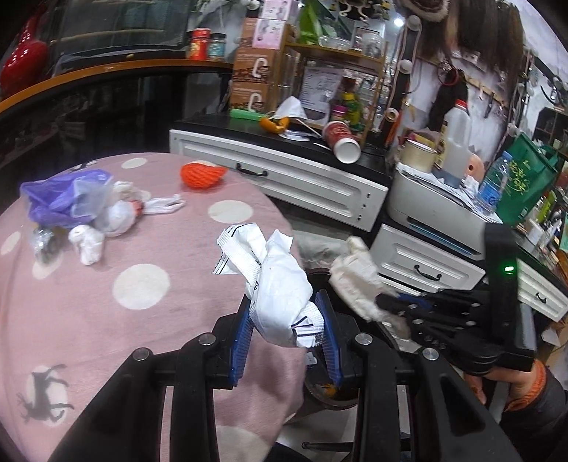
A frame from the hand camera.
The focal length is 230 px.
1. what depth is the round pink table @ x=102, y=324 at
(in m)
That's 0.159 meters.
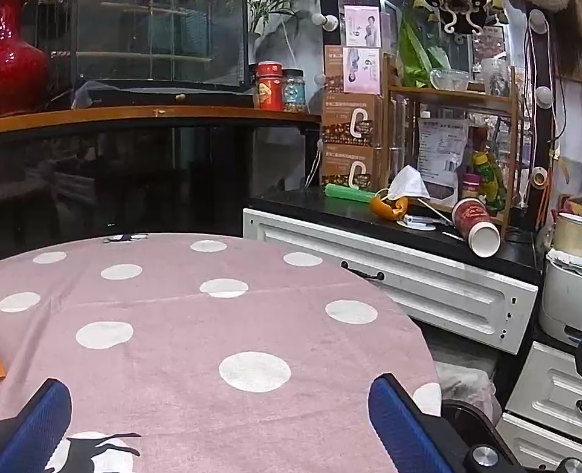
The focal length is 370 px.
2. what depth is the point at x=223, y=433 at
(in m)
That's 0.263 meters.
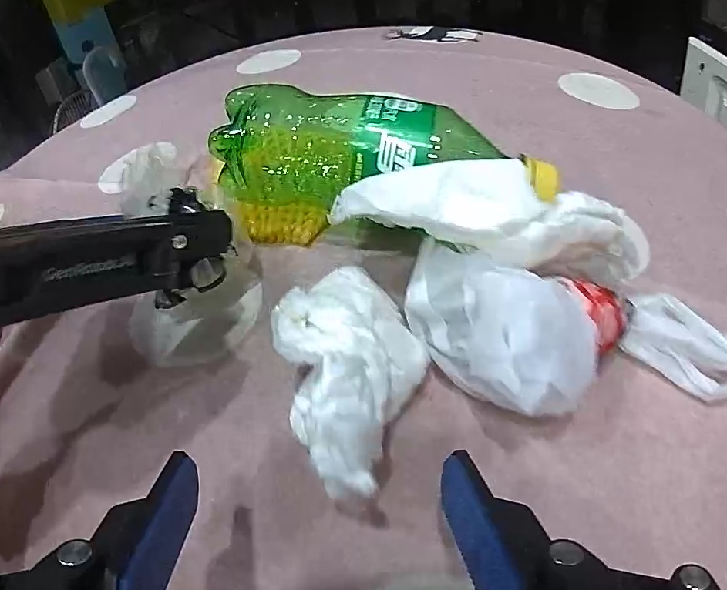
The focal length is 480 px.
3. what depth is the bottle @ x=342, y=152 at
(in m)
That's 0.193 meters.
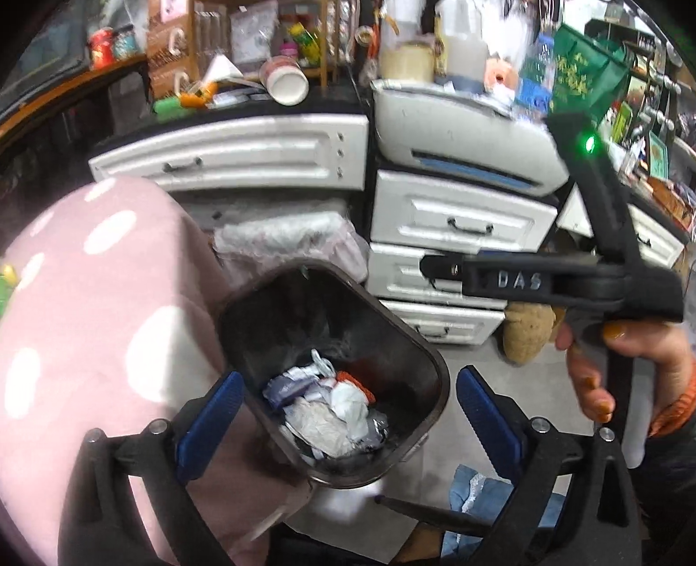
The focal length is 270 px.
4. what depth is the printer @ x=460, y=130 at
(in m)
That's 0.367 meters.
